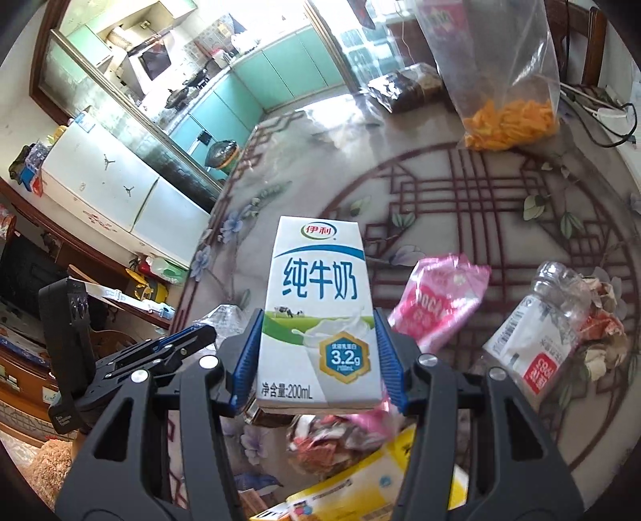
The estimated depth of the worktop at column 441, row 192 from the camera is 25.0 cm.
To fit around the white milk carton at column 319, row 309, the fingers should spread 5.0 cm.
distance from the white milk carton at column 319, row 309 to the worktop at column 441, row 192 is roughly 21.8 cm
